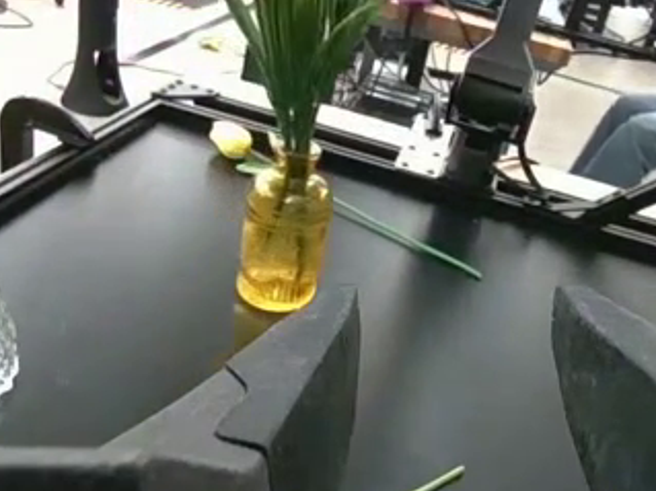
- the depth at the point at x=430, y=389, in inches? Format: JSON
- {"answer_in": 18.7}
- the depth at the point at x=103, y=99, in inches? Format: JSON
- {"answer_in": 107.8}
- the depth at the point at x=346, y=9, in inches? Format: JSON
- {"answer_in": 14.9}
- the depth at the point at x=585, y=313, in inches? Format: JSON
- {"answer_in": 3.5}
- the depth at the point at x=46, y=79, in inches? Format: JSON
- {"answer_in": 115.7}
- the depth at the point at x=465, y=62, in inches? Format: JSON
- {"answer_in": 26.2}
